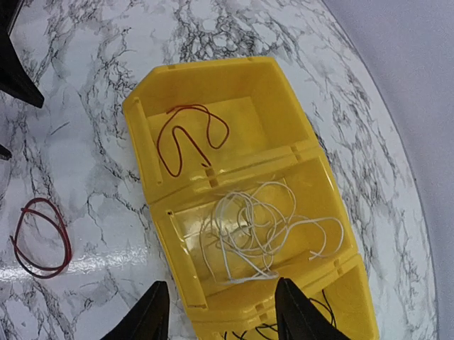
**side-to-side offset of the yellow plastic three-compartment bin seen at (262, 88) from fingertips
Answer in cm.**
I'd say 5.2 cm to the right.

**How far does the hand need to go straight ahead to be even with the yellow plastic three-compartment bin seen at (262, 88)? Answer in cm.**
Roughly 24.2 cm.

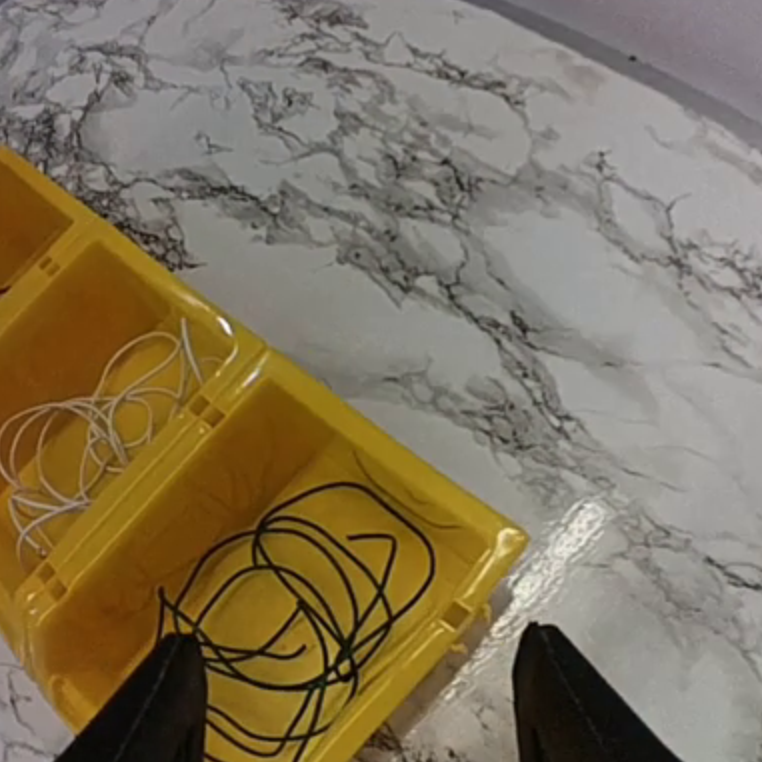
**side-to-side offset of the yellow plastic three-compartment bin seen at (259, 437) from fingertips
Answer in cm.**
I'd say 3.8 cm to the left.

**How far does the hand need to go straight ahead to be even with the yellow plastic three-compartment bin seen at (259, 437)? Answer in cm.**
Roughly 15.8 cm.

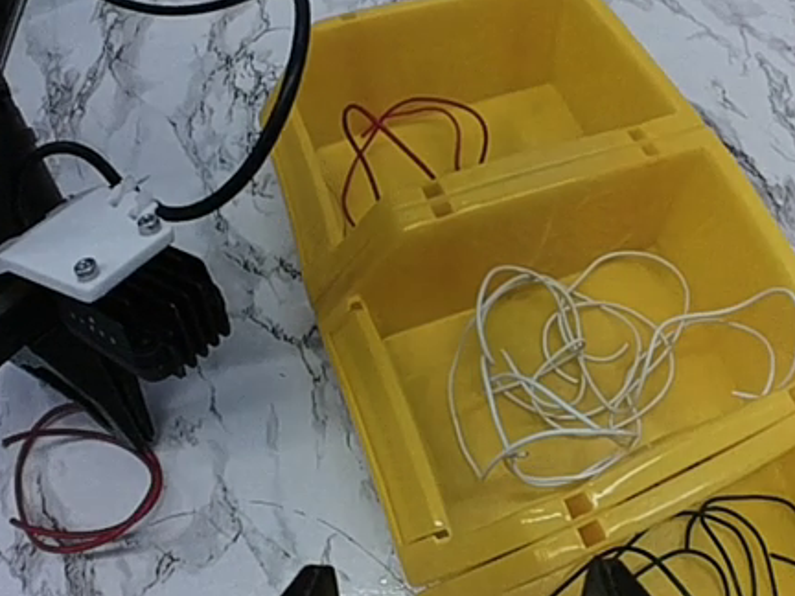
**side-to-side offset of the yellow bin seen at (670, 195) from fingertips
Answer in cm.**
I'd say 9.4 cm to the right.

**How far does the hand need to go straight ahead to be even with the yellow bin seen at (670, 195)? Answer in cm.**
Roughly 19.4 cm.

